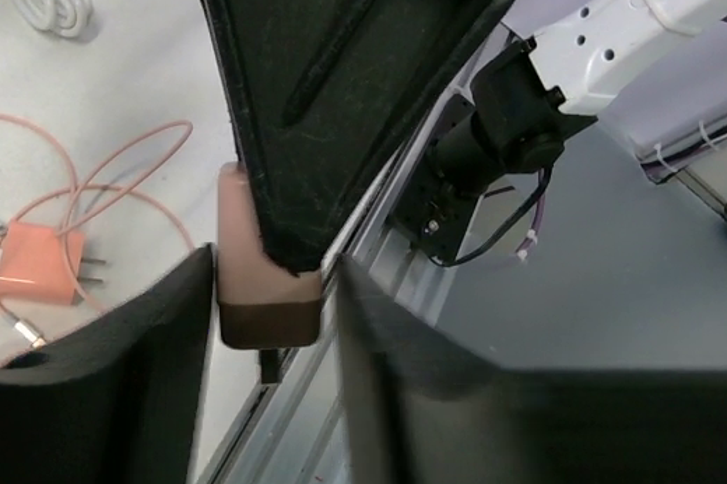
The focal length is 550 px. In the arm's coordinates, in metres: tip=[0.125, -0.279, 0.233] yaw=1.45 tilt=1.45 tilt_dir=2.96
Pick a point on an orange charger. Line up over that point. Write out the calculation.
Orange charger: pixel (41, 265)
Spot straight below the gripper: (275, 262)
Offset right in the picture ≈ -0.063 m
Offset up in the picture ≈ 0.066 m
Picture right, in the arm's axes = (cos(yaw), sin(yaw)) = (cos(1.45), sin(1.45)) = (0.121, 0.993)
Picture up, in the arm's axes = (-sin(yaw), cos(yaw)) = (-0.993, 0.121)
Move = offset right × picture right + offset up × picture up = -0.063 × (0.121, 0.993) + 0.066 × (-0.993, 0.121) = (-0.073, -0.055) m
Target = tip + move = (0.125, -0.279) + (-0.073, -0.055) = (0.052, -0.334) m
Length of the move = √((-0.073)² + (-0.055)²) = 0.091 m
Already lined up (within 0.02 m)? 0.091 ≥ 0.02, so no
